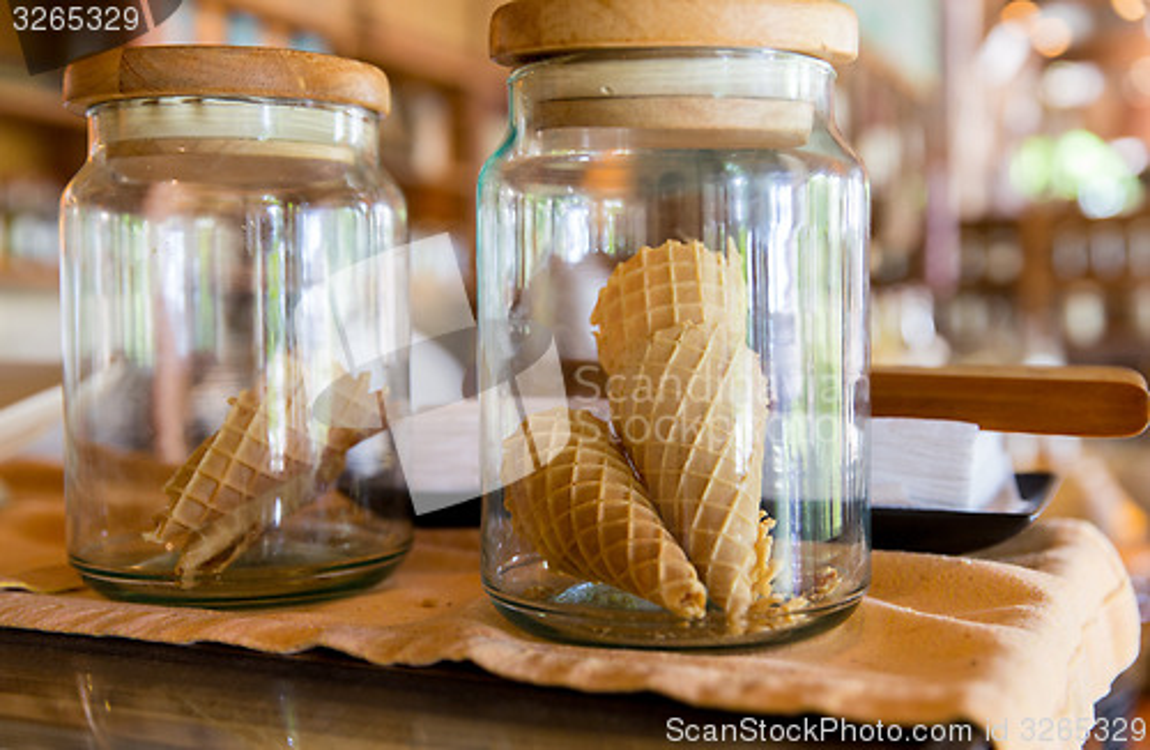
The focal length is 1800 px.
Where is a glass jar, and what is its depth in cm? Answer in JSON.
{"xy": [233, 327], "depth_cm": 63.4}
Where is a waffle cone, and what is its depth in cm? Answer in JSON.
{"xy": [702, 452], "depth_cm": 53.8}
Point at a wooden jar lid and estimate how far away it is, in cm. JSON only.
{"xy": [224, 77], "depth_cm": 58.6}
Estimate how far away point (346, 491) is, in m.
0.642
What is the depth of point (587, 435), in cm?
55.7
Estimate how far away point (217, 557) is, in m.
0.600
